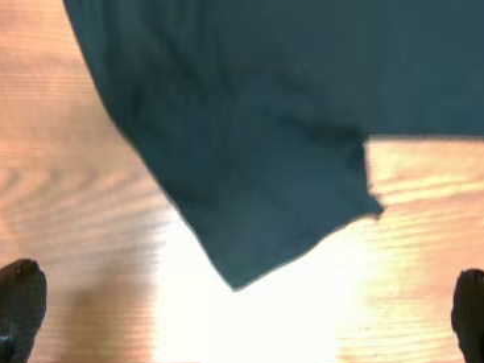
### Test item: indicate whether the black garment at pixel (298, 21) is located left or right of the gripper.
Right.

